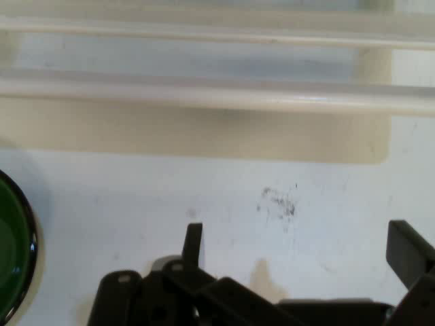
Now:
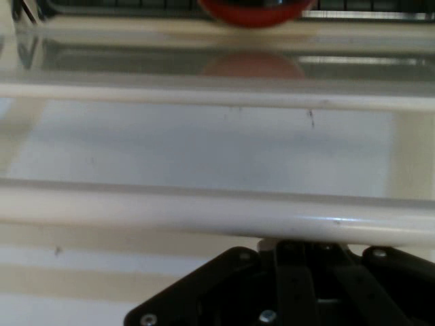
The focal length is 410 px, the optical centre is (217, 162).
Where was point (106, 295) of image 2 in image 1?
[113, 119]
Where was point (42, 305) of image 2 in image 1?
[59, 127]
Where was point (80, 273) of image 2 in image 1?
[89, 102]
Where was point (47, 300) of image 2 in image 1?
[63, 123]
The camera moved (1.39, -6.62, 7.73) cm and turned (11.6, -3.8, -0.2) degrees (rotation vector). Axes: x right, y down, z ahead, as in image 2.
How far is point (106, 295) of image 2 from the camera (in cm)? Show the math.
Match in image 1: (113, 119)
Lens distortion: small
Corrected for the turn = (113, 119) rotated by (-11.6, 3.8, 0.2) degrees = (142, 202)
Shift in y = 202 - 295 = -93 px
Pixels from centre = 202 - 162 = 40 px
Depth = (focal length * move down - pixels from centre * move ahead) / shift = (410 * (-6.62) - 40 * 7.73) / (-93) = (-2714.2 - 309.2) / (-93) = -3023.4 / (-93) = 32.5 cm
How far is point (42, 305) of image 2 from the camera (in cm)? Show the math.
Match in image 1: (59, 127)
Lens distortion: small
Corrected for the turn = (59, 127) rotated by (-11.6, 3.8, 0.2) degrees = (89, 210)
Shift in y = 210 - 305 = -95 px
Pixels from centre = 210 - 162 = 48 px
Depth = (focal length * move down - pixels from centre * move ahead) / shift = (410 * (-6.62) - 48 * 7.73) / (-95) = (-2714.2 - 371.04) / (-95) = -3085.24 / (-95) = 32.5 cm
